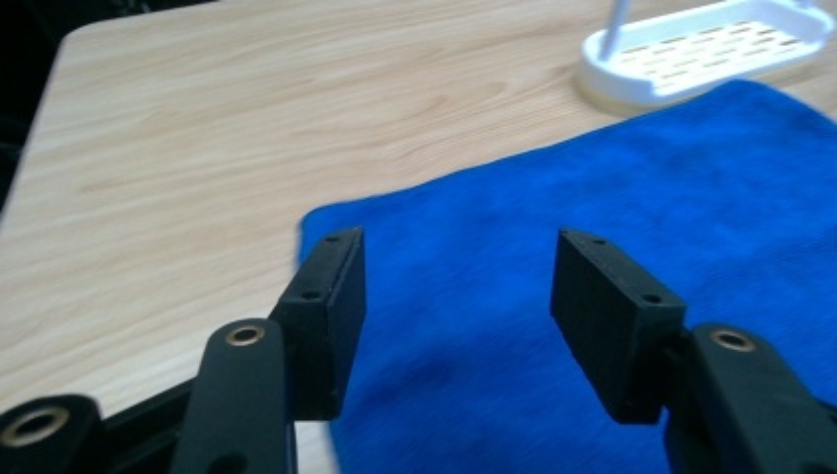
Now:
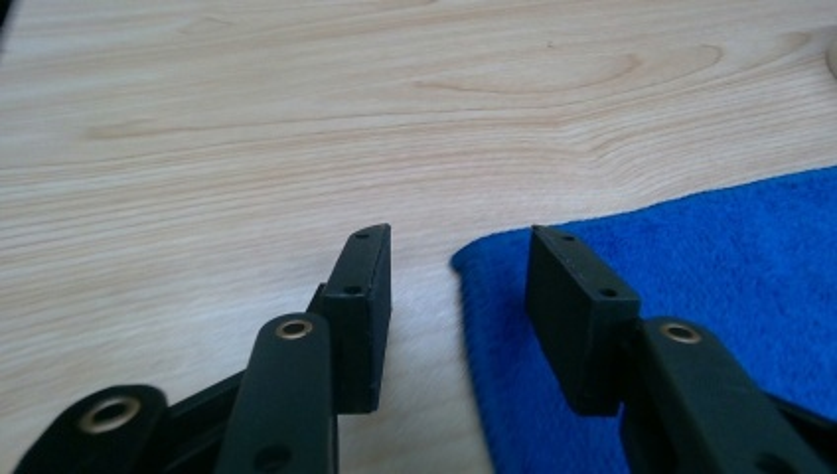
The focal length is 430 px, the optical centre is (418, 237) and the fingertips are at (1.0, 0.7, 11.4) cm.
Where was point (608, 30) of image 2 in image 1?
[429, 82]
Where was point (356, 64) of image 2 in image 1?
[255, 126]
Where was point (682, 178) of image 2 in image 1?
[456, 166]
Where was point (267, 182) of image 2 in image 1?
[191, 202]
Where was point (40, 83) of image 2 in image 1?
[52, 165]
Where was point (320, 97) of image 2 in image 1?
[230, 149]
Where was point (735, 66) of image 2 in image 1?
[511, 93]
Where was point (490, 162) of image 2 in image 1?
[333, 172]
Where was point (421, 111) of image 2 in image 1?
[293, 149]
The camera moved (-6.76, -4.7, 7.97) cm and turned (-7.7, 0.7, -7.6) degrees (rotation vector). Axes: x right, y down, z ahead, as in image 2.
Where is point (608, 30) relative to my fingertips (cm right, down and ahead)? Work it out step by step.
Match in image 1: (429, 82)
Lens distortion: small
With the camera's turn undone = (429, 82) rotated by (7.7, -0.7, 7.6) degrees = (450, 16)
Parallax in x = 450 - 608 = -158 px
Pixels from centre = 450 - 418 = 32 px
Depth = (focal length · move right - pixels from centre · move ahead) / parallax = (430 · (-6.76) - 32 · 7.97) / (-158) = (-2906.8 - 255.04) / (-158) = -3161.84 / (-158) = 20.0 cm
Right of the camera = (x - centre x) · depth / focal length = (608 - 418) · 20.0 / 430 = 8.8 cm
Down from the camera = (y - centre y) · depth / focal length = (30 - 237) · 20.0 / 430 = -9.6 cm
Offset = (right, down, depth) - fingertips = (8.8, -9.6, 20.0) - (1.0, 0.7, 11.4) = (7.8, -10.3, 8.6) cm
Would closing now pinch that exact spot? no
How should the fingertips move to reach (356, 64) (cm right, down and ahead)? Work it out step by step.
Match in image 1: (255, 126)
Lens distortion: small
With the camera's turn undone = (255, 126) rotated by (7.7, -0.7, 7.6) degrees = (262, 39)
Parallax in x = 262 - 356 = -94 px
Pixels from centre = 262 - 418 = -156 px
Depth = (focal length · move right - pixels from centre · move ahead) / parallax = (430 · (-6.76) - (-156) · 7.97) / (-94) = (-2906.8 - (-1243.32)) / (-94) = -1663.48 / (-94) = 17.7 cm
Right of the camera = (x - centre x) · depth / focal length = (356 - 418) · 17.7 / 430 = -2.6 cm
Down from the camera = (y - centre y) · depth / focal length = (64 - 237) · 17.7 / 430 = -7.1 cm
Offset = (right, down, depth) - fingertips = (-2.6, -7.1, 17.7) - (1.0, 0.7, 11.4) = (-3.6, -7.8, 6.3) cm
Would closing now pinch that exact spot? no
